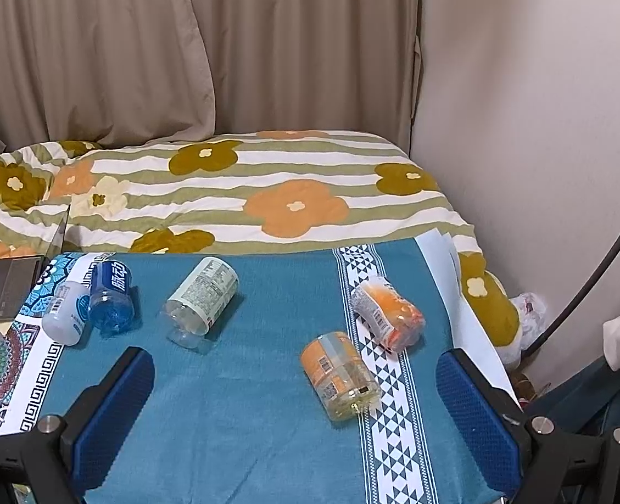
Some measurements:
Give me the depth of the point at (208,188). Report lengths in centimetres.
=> Close to 103.6 cm.
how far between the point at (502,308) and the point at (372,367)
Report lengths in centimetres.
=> It comes to 39.9 cm.
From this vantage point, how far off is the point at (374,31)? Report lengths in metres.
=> That's 1.261 m.
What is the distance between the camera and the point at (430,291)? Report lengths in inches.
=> Roughly 18.7 in.
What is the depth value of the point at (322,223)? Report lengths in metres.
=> Somewhere near 0.908 m.
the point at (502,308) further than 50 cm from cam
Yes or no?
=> Yes.
